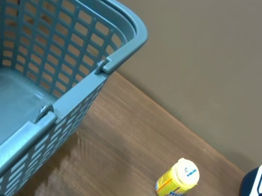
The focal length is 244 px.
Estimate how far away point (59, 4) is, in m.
0.418
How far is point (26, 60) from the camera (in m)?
0.511
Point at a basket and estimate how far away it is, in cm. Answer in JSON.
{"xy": [116, 53], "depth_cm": 29.5}
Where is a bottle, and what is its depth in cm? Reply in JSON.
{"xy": [177, 182], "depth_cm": 47.6}
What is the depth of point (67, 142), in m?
0.520
